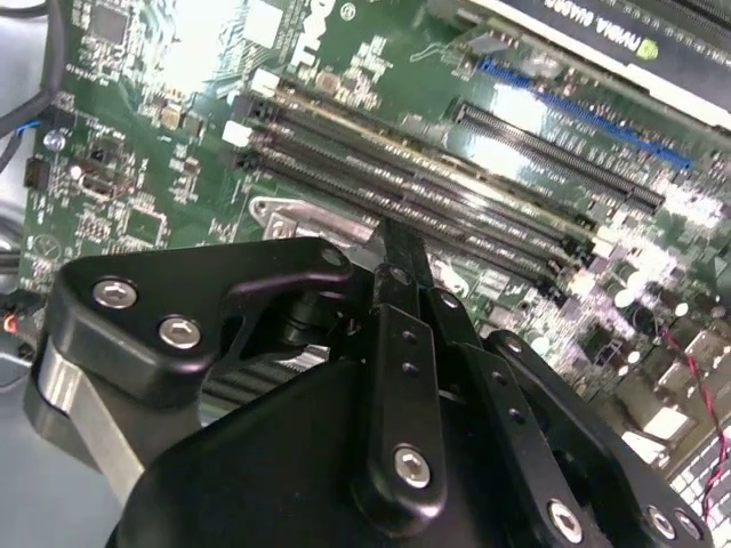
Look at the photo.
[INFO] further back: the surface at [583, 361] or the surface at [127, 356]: the surface at [583, 361]
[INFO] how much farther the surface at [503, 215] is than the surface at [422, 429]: 0.12 m
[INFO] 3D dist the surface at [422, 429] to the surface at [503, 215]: 0.14 m
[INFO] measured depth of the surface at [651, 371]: 0.21 m
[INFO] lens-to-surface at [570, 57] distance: 0.10 m
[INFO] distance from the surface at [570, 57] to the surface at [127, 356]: 0.11 m
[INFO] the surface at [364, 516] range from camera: 0.06 m
